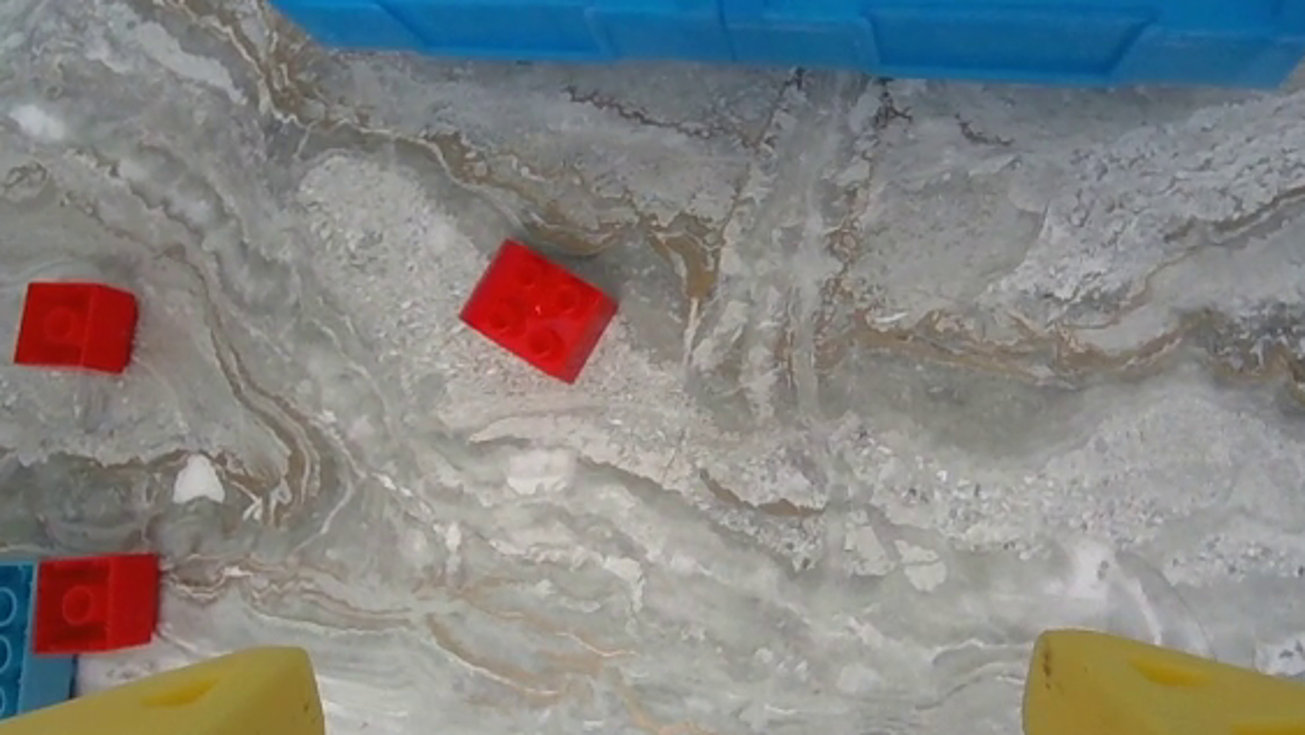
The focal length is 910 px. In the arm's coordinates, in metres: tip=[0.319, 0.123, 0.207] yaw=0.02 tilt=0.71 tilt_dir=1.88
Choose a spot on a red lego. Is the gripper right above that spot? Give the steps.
Red lego: at (538, 309)
Spot straight below the gripper: (823, 597)
Error right in the picture ~ -0.083 m
Error up in the picture ~ 0.091 m
Picture right, in the arm's axes = (cos(yaw), sin(yaw)) = (cos(0.02), sin(0.02)) = (1.000, 0.020)
Picture up, in the arm's axes = (-sin(yaw), cos(yaw)) = (-0.020, 1.000)
Move = error right * picture right + error up * picture up = -0.083 * (1.000, 0.020) + 0.091 * (-0.020, 1.000) = (-0.085, 0.089) m
Target = tip + move = (0.319, 0.123) + (-0.085, 0.089) = (0.234, 0.212) m
Length of the move = sqrt((-0.085)**2 + 0.089**2) = 0.123 m
Lined up (within 0.02 m)? 0.123 >= 0.02, so no
